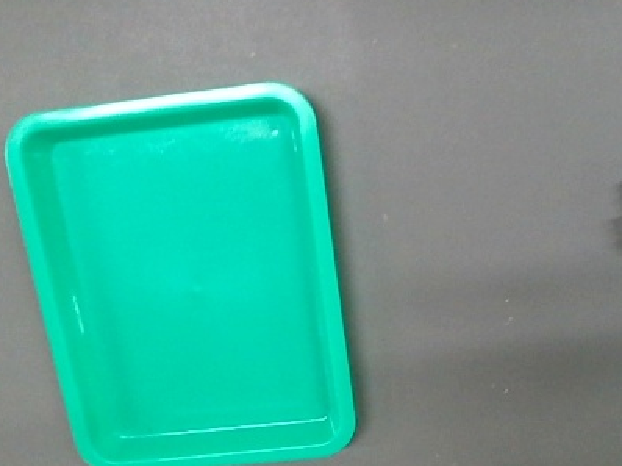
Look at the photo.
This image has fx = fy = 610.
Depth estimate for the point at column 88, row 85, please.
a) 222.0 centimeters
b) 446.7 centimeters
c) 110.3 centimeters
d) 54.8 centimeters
d
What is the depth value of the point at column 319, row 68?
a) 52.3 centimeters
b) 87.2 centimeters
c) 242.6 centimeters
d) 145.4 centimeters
a
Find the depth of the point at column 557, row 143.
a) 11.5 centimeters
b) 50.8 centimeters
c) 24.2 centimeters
b
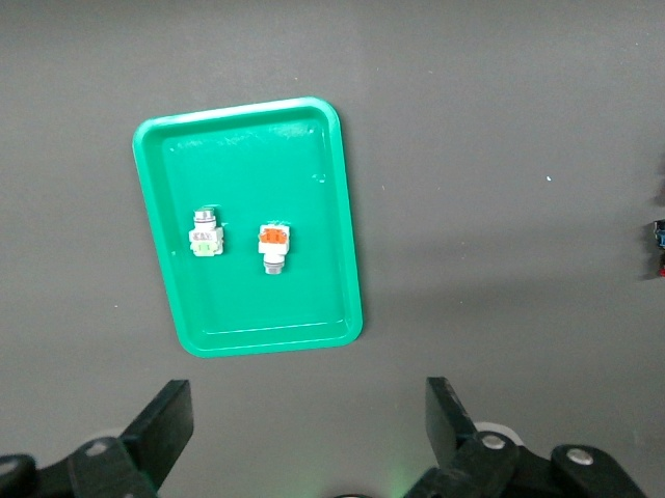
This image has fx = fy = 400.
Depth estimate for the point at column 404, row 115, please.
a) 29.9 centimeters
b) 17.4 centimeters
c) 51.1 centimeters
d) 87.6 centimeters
c
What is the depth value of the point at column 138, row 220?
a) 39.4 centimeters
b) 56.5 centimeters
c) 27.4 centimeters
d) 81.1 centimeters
b
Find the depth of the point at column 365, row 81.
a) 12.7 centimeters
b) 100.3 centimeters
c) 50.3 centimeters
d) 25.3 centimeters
c
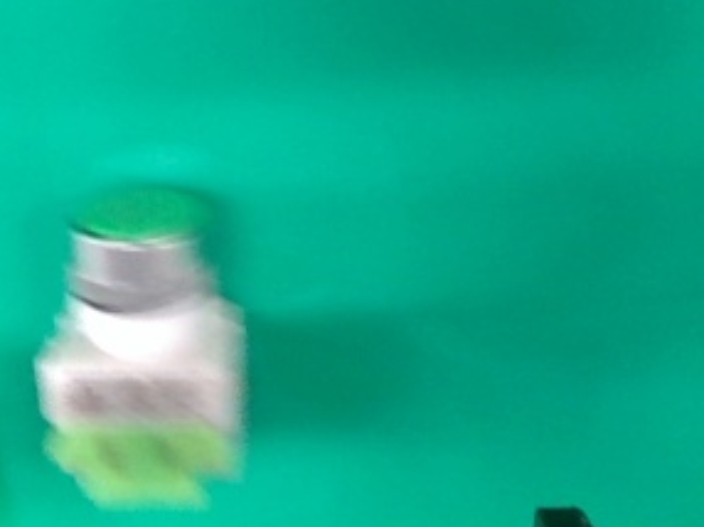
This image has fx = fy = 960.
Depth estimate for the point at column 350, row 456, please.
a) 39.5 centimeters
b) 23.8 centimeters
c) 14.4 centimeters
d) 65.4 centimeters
b
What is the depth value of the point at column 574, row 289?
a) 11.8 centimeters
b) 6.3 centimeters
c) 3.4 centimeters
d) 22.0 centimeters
d
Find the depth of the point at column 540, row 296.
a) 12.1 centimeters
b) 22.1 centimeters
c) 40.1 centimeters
b
